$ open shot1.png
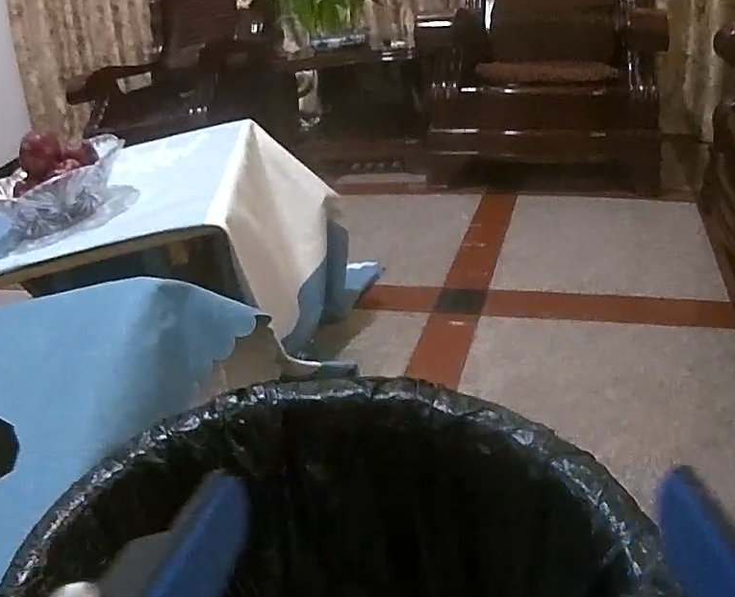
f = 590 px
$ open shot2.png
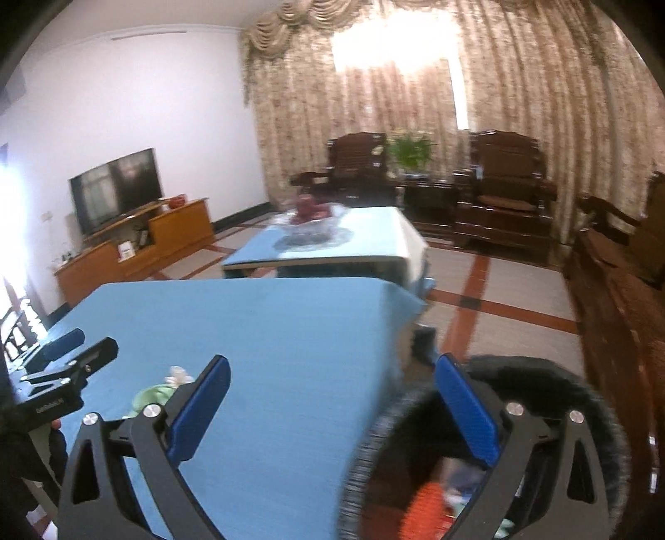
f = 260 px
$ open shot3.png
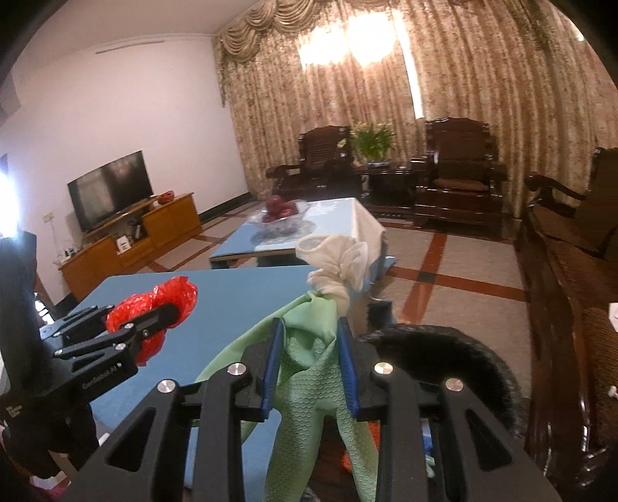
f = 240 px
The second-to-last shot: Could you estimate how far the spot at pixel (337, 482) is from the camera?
19.9 cm.
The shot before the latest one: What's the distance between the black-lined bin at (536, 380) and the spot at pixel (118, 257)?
315.4 cm.
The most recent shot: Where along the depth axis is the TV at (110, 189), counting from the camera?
203.5 cm.
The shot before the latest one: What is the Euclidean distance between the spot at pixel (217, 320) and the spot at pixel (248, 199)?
367.7 cm.
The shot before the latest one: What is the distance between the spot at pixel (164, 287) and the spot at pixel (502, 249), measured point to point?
215.1 cm.
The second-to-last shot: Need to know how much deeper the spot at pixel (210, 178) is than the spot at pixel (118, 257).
105.7 cm.
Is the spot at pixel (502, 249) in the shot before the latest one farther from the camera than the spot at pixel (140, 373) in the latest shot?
Yes.
